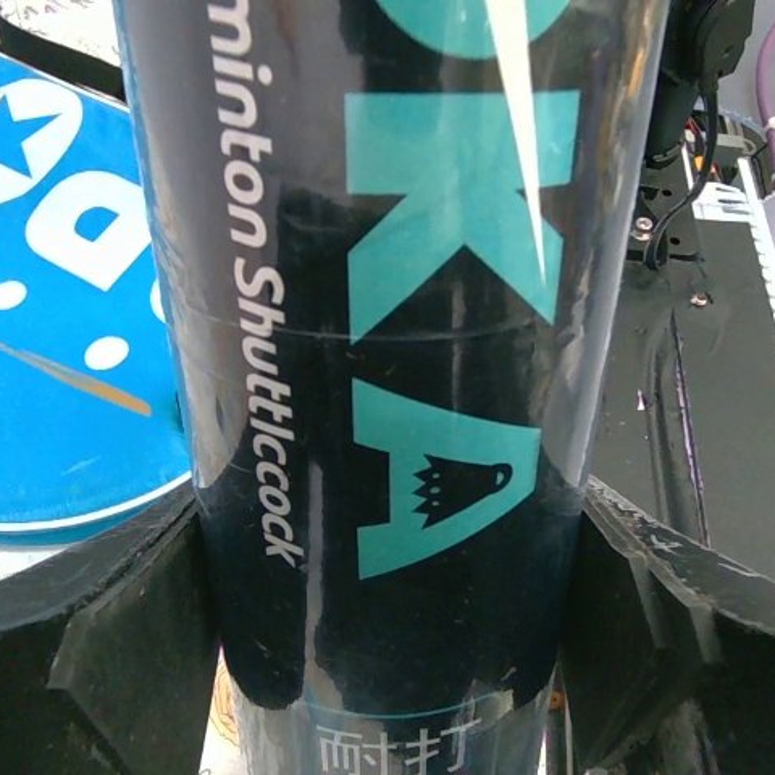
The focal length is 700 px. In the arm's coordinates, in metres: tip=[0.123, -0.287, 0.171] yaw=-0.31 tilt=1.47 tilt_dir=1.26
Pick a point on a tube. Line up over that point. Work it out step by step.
Tube: at (391, 144)
Going straight down, the gripper lands at: (392, 656)
Gap right in the picture ≈ -0.003 m
Gap up in the picture ≈ -0.014 m (as if seen from straight overhead; perspective puts the point's pixel above the landing spot)
Picture right, in the arm's axes = (cos(yaw), sin(yaw)) = (cos(-0.31), sin(-0.31)) = (0.952, -0.305)
Picture up, in the arm's axes = (-sin(yaw), cos(yaw)) = (0.305, 0.952)
Move = gap right * picture right + gap up * picture up = -0.003 * (0.952, -0.305) + (-0.014) * (0.305, 0.952) = (-0.007, -0.012) m
Goal = tip + move = (0.123, -0.287) + (-0.007, -0.012) = (0.116, -0.299) m
Distance to move = sqrt((-0.007)^2 + (-0.012)^2) = 0.014 m
Lined up already (within 0.02 m)? 0.014 < 0.02, so yes
